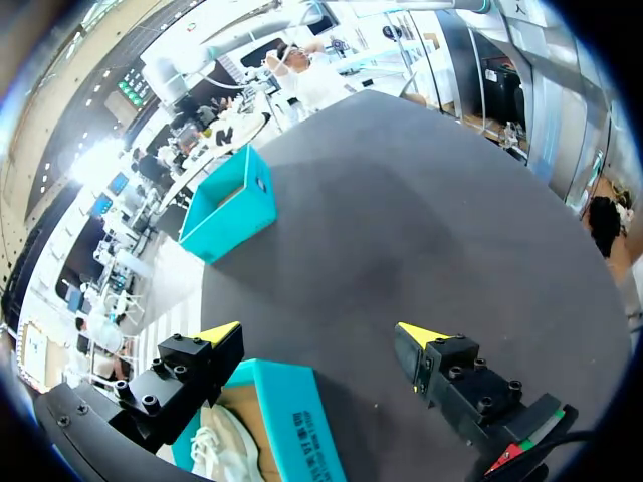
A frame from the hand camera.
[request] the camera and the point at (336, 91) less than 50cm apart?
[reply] no
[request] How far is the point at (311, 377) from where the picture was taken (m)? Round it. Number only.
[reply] 0.31
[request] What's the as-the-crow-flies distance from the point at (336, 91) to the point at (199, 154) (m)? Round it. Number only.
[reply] 2.57
